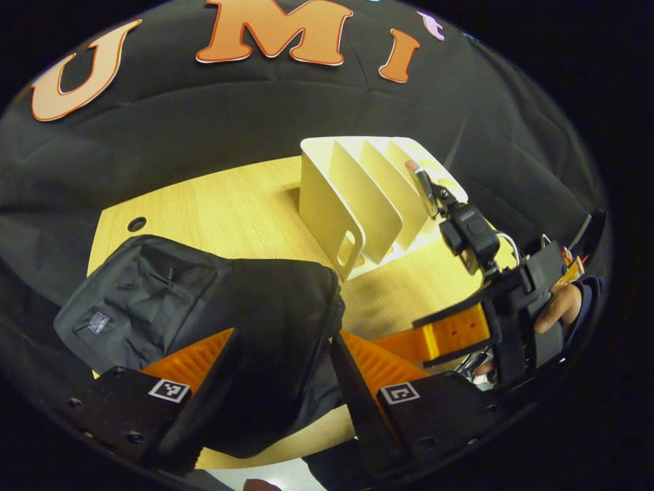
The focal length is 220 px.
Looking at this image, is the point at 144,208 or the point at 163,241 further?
the point at 144,208

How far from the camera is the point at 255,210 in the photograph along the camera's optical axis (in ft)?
1.630

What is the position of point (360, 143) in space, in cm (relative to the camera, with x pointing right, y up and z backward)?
(9.0, 26.8, -45.9)

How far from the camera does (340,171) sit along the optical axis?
45.1cm

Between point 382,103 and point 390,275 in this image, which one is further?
point 382,103

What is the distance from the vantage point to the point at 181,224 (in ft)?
1.420

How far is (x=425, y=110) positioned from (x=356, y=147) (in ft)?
1.832

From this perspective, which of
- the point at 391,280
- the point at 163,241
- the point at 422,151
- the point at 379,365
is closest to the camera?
the point at 379,365

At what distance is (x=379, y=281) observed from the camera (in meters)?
0.420

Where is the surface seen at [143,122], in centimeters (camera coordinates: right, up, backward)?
(-41.2, 35.2, -29.8)

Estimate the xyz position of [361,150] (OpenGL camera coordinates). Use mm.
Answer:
(92, 255, -475)

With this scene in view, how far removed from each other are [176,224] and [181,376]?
48.3 centimetres

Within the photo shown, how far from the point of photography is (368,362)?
0.345 feet

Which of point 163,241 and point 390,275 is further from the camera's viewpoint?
point 390,275

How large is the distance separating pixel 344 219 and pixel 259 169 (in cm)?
42.8

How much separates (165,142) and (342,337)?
613mm

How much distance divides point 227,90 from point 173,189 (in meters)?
0.368

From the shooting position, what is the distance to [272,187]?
0.564 metres

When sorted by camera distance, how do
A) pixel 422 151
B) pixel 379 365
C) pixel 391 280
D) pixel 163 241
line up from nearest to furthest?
pixel 379 365, pixel 163 241, pixel 391 280, pixel 422 151

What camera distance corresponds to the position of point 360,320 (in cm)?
35.9

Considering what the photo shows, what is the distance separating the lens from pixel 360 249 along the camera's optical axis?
334 millimetres

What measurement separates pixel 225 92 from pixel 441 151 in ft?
3.614

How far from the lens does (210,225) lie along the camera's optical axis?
44.4 centimetres
